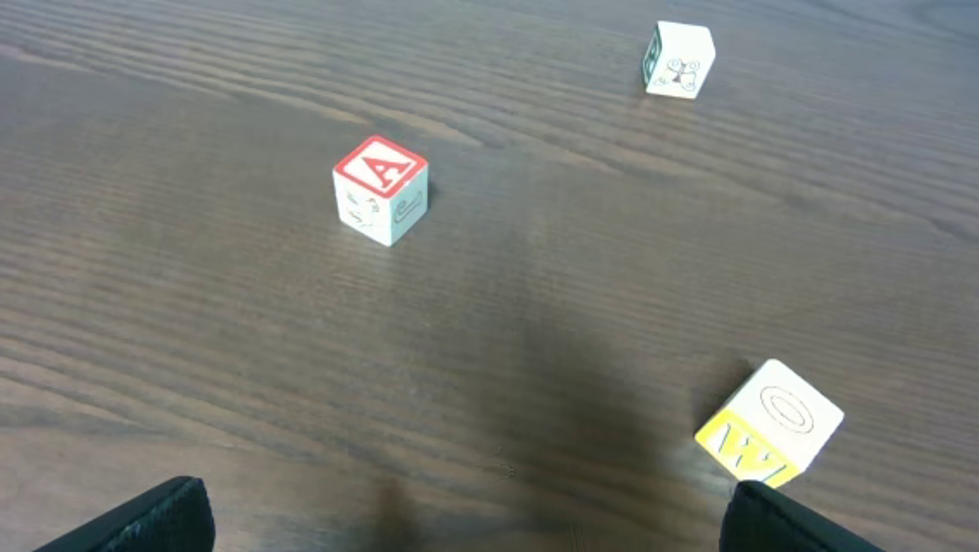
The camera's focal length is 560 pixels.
Moving straight from the camera at a steady speed, which of the pale block at pixel [678, 59] or the yellow-sided block at pixel [743, 451] would be reached sooner?
(A) the pale block
(B) the yellow-sided block
B
Would the pale block at pixel [678, 59] be cut away before the middle if you cropped the photo bit by bit from its right side?
(A) no
(B) yes
B
Using top-left origin pixel coordinates, which of the yellow-sided block at pixel [743, 451] or the pale block at pixel [678, 59] has the maximum vertical coordinate?
(A) the yellow-sided block
(B) the pale block
A
If the goal is to get the pale block at pixel [678, 59] farther from the photo's vertical midline, should I tap its left or right side?
(A) right
(B) left
B
Sorting items by how far they are from the camera, farthest first, does the yellow-sided block at pixel [743, 451] come after the pale block at pixel [678, 59]?
(A) yes
(B) no
A
In the picture, is moving to the yellow-sided block at pixel [743, 451] from the centre a move towards or away from the left edge?
(A) towards
(B) away from
B
